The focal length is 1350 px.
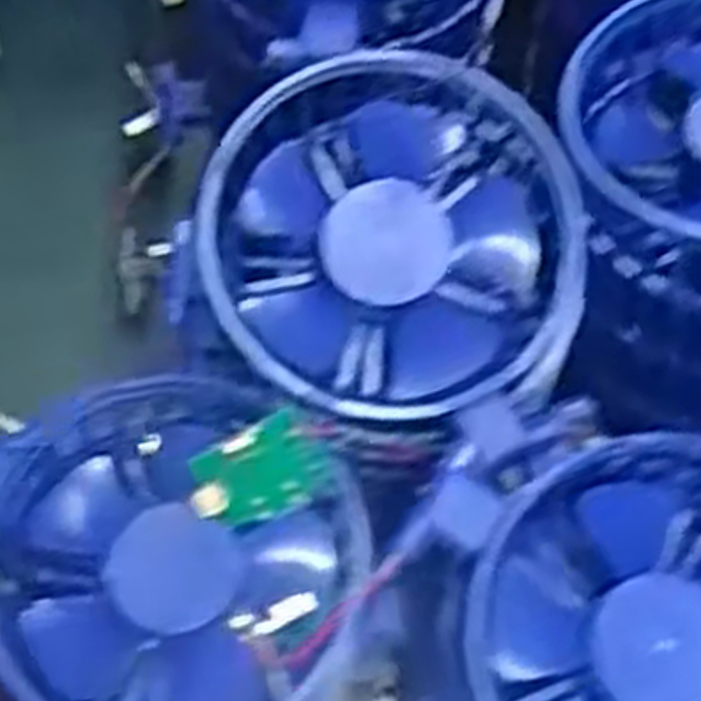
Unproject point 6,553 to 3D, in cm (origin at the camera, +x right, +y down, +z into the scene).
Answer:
(-8.3, 4.9, 32.2)

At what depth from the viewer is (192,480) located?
1.069 ft

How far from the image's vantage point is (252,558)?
12.50 inches

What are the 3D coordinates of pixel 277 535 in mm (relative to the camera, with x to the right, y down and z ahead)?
(-18, 44, 323)

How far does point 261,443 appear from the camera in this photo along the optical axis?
323mm

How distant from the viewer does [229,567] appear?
1.042 feet

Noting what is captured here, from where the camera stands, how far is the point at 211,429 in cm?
32.7

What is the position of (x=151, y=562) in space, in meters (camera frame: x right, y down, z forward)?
(-0.047, 0.050, 0.317)

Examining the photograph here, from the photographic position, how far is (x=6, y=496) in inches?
12.58

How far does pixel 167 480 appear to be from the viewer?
32.6 centimetres

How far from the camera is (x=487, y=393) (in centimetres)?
32.4

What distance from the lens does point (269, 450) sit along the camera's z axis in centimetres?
32.3
